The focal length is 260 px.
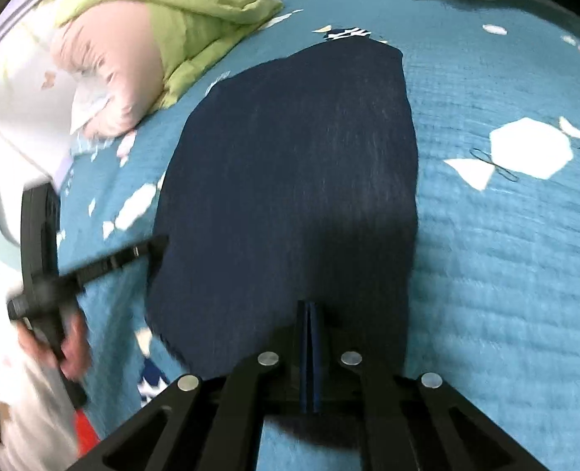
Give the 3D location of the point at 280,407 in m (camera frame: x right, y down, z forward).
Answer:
(-0.004, 0.050, 0.062)

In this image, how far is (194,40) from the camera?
1.280 feet

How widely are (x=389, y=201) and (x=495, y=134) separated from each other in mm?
118

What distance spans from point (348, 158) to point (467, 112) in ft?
0.396

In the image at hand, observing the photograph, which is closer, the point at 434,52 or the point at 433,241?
the point at 433,241

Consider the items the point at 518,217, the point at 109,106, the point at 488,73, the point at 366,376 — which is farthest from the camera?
the point at 109,106

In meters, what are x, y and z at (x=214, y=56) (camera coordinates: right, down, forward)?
(-0.169, -0.392, 0.439)

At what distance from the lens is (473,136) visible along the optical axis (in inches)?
5.82

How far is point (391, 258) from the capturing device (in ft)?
0.423

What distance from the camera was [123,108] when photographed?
1.335ft

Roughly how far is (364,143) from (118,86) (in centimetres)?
51.5

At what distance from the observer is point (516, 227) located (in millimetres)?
111

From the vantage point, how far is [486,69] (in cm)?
16.7

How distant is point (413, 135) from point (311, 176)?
8.5 centimetres

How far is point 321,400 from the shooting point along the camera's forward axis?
60 mm

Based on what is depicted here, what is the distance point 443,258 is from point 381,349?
6.3 centimetres

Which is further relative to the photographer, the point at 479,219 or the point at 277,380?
the point at 479,219

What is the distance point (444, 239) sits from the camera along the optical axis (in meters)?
0.130

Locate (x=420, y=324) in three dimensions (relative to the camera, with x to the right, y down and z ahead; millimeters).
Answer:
(70, 48, 118)

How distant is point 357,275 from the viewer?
12.9 centimetres

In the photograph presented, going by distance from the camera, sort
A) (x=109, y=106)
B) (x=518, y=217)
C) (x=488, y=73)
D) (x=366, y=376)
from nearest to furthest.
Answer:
(x=366, y=376)
(x=518, y=217)
(x=488, y=73)
(x=109, y=106)

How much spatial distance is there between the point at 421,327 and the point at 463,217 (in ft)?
0.238

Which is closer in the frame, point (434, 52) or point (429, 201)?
point (429, 201)
